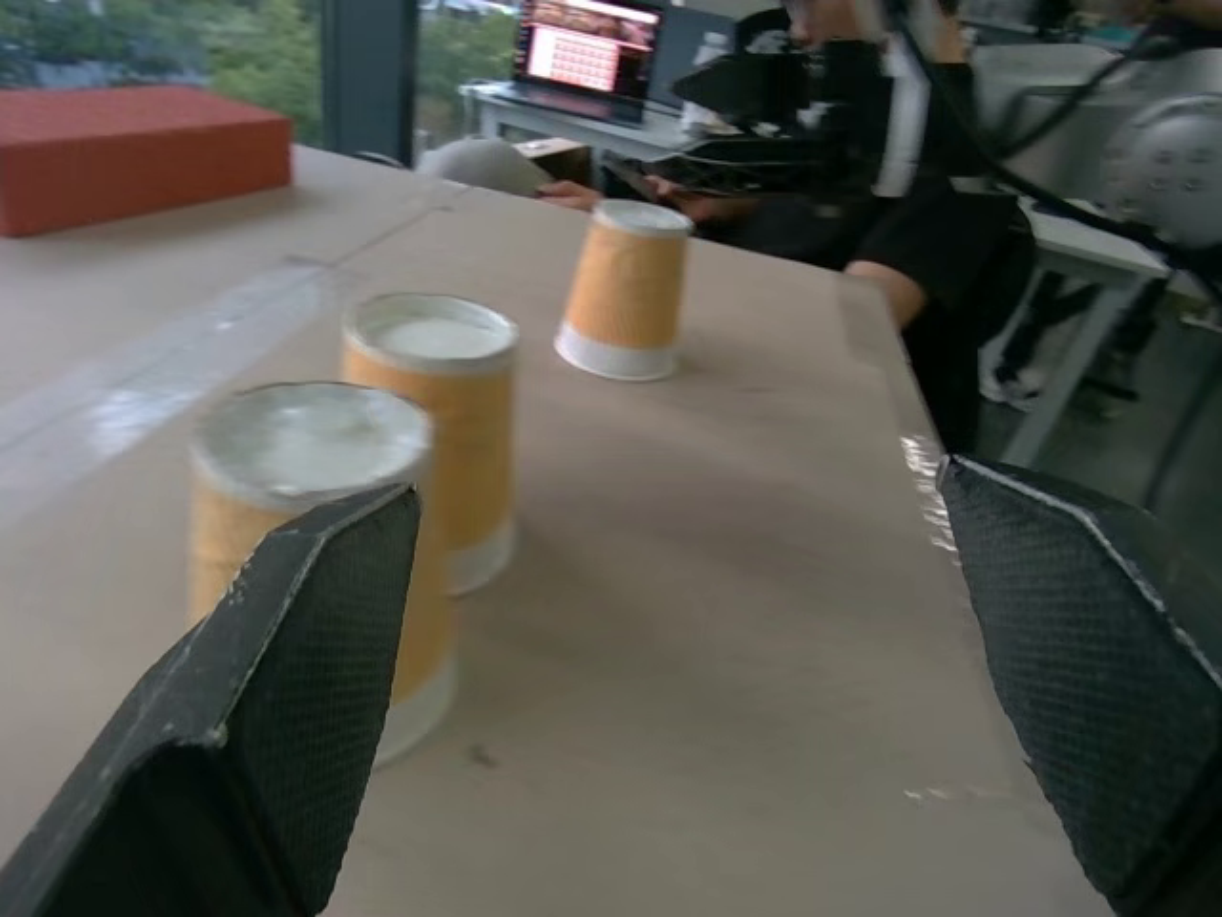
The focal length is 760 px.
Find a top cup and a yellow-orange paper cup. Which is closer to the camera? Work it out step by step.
Top cup: at (621, 316), depth ≈ 39.6 cm
Yellow-orange paper cup: at (277, 449), depth ≈ 17.1 cm
Comparison: 17.1 < 39.6
Closer: yellow-orange paper cup
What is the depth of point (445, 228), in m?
0.585
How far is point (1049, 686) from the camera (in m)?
0.075
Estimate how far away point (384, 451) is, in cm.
17.9
